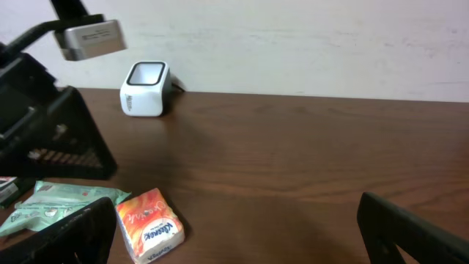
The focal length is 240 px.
Suppose the frame gets spun around a half turn. Would the mint-green pouch then be to the left or right of the orange packet at pixel (150, 224)? Return JSON.
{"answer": "right"}

Of the gripper's right or left sides in the wrist camera view, which one has the mint-green pouch? Return JSON.
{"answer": "left"}

